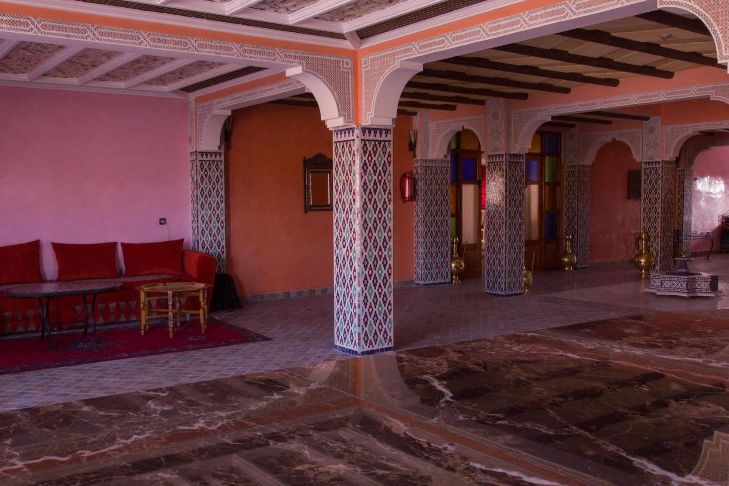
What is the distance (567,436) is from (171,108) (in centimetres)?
920

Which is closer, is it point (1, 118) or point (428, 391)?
point (428, 391)

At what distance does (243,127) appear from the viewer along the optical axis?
10.2 meters

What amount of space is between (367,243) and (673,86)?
16.9ft

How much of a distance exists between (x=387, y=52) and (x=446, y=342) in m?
3.05

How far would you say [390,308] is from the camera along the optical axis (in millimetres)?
6973

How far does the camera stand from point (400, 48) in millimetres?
6345

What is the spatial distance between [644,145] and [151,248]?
9218 millimetres

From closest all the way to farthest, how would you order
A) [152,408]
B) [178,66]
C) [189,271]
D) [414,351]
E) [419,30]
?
[152,408] → [414,351] → [419,30] → [178,66] → [189,271]

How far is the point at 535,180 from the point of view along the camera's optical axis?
45.2 ft

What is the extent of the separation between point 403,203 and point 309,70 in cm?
576

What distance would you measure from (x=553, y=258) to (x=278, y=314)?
7.20 meters

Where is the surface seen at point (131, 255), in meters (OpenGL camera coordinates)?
(-3.16, -0.17, -9.27)

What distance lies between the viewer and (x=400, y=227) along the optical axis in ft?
39.3

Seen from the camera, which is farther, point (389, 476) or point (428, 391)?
point (428, 391)

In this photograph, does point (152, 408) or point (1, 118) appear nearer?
point (152, 408)

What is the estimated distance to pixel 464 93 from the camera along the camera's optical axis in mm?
10035

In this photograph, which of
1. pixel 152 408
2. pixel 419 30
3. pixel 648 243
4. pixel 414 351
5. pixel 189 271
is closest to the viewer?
pixel 152 408

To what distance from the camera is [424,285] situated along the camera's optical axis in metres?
12.0

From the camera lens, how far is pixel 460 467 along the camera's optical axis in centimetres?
137

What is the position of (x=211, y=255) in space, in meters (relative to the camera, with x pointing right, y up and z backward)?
(-2.07, -0.17, -9.24)

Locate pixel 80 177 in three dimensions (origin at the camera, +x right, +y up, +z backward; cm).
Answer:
(-377, 87, -906)

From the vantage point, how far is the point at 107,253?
359 inches
